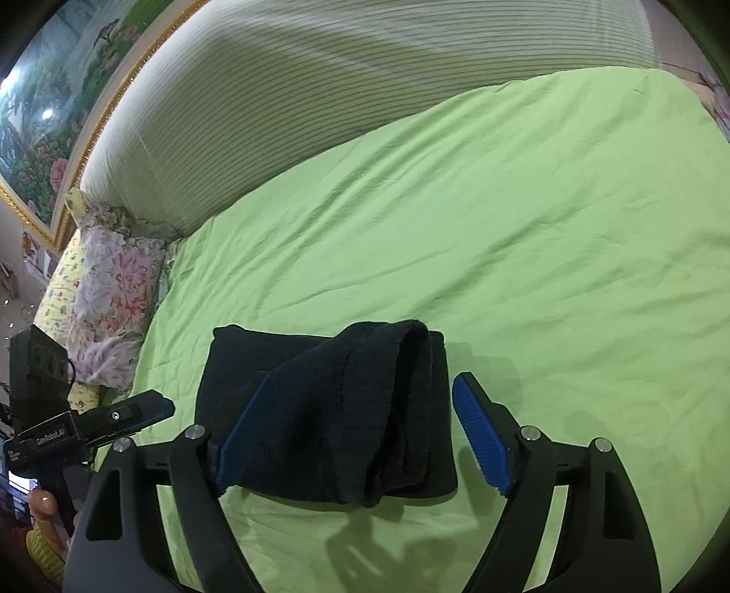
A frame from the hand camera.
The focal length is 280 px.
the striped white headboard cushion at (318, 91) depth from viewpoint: 30.5 cm.
